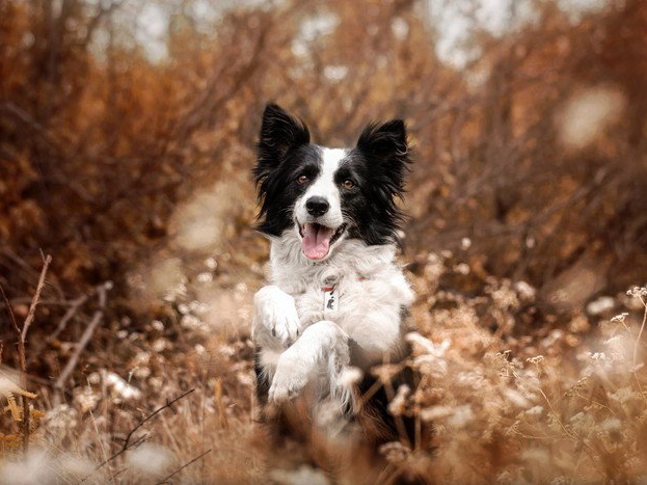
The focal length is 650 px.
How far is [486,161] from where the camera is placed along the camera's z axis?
8715mm

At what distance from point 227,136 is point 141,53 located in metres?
1.92

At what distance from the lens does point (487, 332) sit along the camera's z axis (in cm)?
526

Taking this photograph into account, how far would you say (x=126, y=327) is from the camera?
20.6ft

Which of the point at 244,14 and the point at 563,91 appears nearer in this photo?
the point at 244,14

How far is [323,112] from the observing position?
26.1 ft

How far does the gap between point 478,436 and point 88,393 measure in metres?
2.19

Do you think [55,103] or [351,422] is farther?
[55,103]

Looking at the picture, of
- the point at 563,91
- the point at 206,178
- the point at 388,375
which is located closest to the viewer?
the point at 388,375

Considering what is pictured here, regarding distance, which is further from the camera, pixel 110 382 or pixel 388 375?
pixel 110 382

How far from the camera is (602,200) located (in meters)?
8.67

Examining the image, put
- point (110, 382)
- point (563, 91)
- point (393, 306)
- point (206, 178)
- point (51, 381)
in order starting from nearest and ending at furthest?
point (393, 306) < point (110, 382) < point (51, 381) < point (206, 178) < point (563, 91)

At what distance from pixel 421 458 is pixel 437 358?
0.40 meters

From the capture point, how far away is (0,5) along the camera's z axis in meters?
6.71

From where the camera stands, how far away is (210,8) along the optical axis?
758cm

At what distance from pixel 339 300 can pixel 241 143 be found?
458cm

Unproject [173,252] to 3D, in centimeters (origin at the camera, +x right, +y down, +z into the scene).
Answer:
(-148, 10, 650)

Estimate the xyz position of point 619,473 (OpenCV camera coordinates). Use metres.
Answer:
(1.13, 0.88, 2.48)

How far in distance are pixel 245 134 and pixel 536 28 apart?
4.68m

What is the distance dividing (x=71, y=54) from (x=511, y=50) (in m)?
5.47

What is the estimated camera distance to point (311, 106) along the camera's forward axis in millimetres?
8105

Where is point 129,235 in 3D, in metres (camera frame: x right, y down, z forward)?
(-2.08, -0.08, 7.04)

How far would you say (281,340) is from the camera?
287cm
